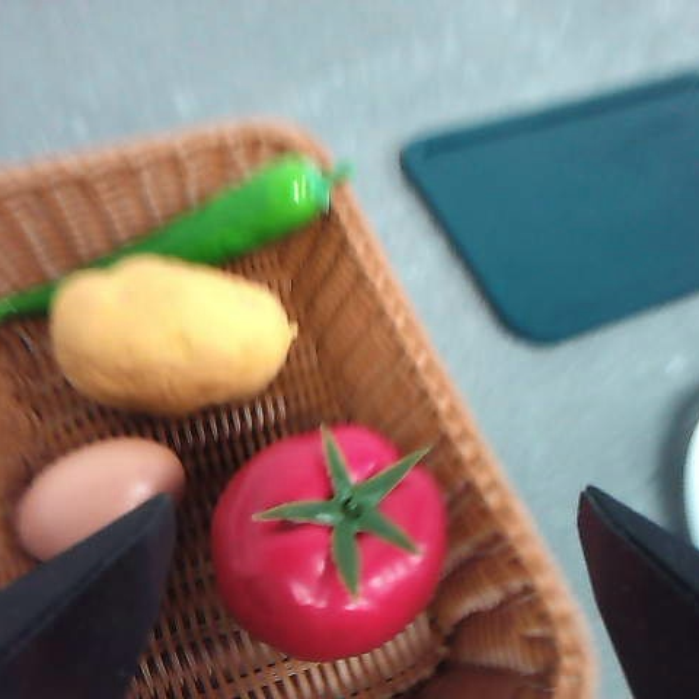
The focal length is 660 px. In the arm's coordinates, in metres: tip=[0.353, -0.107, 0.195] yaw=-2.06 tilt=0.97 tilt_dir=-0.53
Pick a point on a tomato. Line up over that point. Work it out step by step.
Tomato: at (329, 542)
Spot straight below the gripper: (367, 632)
Gap right in the picture ≈ -0.013 m
Gap up in the picture ≈ 0.024 m
Picture right, in the arm's axes = (cos(yaw), sin(yaw)) = (cos(-2.06), sin(-2.06)) = (-0.470, -0.883)
Picture up, in the arm's axes = (-sin(yaw), cos(yaw)) = (0.883, -0.470)
Move = gap right × picture right + gap up × picture up = -0.013 × (-0.470, -0.883) + 0.024 × (0.883, -0.470) = (0.027, 0.000) m
Goal = tip + move = (0.353, -0.107) + (0.027, 0.000) = (0.380, -0.107) m
Distance to move = √(0.027² + 0.000²) = 0.027 m
Lined up before the move (within 0.02 m)? 0.027 ≥ 0.02, so no
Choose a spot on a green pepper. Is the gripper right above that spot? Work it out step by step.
Green pepper: at (216, 226)
Spot straight below the gripper: (367, 632)
Gap right in the picture ≈ -0.069 m
Gap up in the picture ≈ 0.174 m
Picture right, in the arm's axes = (cos(yaw), sin(yaw)) = (cos(-2.06), sin(-2.06)) = (-0.470, -0.883)
Picture up, in the arm's axes = (-sin(yaw), cos(yaw)) = (0.883, -0.470)
Move = gap right × picture right + gap up × picture up = -0.069 × (-0.470, -0.883) + 0.174 × (0.883, -0.470) = (0.186, -0.021) m
Goal = tip + move = (0.353, -0.107) + (0.186, -0.021) = (0.539, -0.128) m
Distance to move = √(0.186² + (-0.021)²) = 0.187 m
Lined up (within 0.02 m)? 0.187 ≥ 0.02, so no
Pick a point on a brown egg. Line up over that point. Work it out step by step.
Brown egg: at (92, 492)
Spot straight below the gripper: (367, 632)
Gap right in the picture ≈ -0.099 m
Gap up in the picture ≈ 0.050 m
Picture right, in the arm's axes = (cos(yaw), sin(yaw)) = (cos(-2.06), sin(-2.06)) = (-0.470, -0.883)
Picture up, in the arm's axes = (-sin(yaw), cos(yaw)) = (0.883, -0.470)
Move = gap right × picture right + gap up × picture up = -0.099 × (-0.470, -0.883) + 0.050 × (0.883, -0.470) = (0.091, 0.064) m
Goal = tip + move = (0.353, -0.107) + (0.091, 0.064) = (0.444, -0.043) m
Distance to move = √(0.091² + 0.064²) = 0.111 m
Lined up before the move (within 0.02 m)? 0.111 ≥ 0.02, so no
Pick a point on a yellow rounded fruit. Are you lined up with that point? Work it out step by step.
Yellow rounded fruit: at (165, 332)
Spot straight below the gripper: (367, 632)
Gap right in the picture ≈ -0.078 m
Gap up in the picture ≈ 0.106 m
Picture right, in the arm's axes = (cos(yaw), sin(yaw)) = (cos(-2.06), sin(-2.06)) = (-0.470, -0.883)
Picture up, in the arm's axes = (-sin(yaw), cos(yaw)) = (0.883, -0.470)
Move = gap right × picture right + gap up × picture up = -0.078 × (-0.470, -0.883) + 0.106 × (0.883, -0.470) = (0.130, 0.019) m
Goal = tip + move = (0.353, -0.107) + (0.130, 0.019) = (0.483, -0.088) m
Distance to move = √(0.130² + 0.019²) = 0.131 m
Lined up (within 0.02 m)? 0.131 ≥ 0.02, so no
